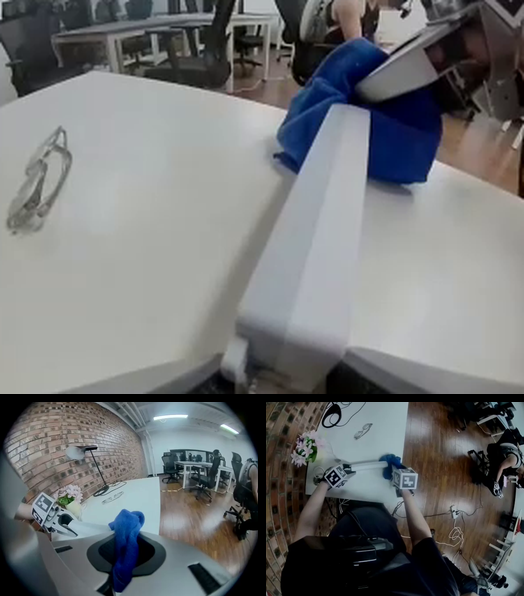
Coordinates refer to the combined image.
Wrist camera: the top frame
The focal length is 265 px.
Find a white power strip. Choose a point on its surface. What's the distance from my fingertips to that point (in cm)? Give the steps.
Where the fingertips would meet: at (296, 342), depth ≈ 11.0 cm
White power strip: at (308, 230), depth ≈ 9.9 cm
Ahead = object depth - fingertip depth = 9.9 - 11.0 = -1.1 cm
Right of the fingertips ≈ 0.3 cm
Down from the fingertips ≈ -4.9 cm
Total distance = √(ahead² + right² + down²) = √((-1.1)² + 0.3² + (-4.9)²) = 5.0 cm
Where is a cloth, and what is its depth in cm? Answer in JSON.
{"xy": [394, 149], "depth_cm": 21.1}
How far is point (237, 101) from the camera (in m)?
0.340
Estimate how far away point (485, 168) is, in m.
2.150
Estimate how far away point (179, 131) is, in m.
0.262
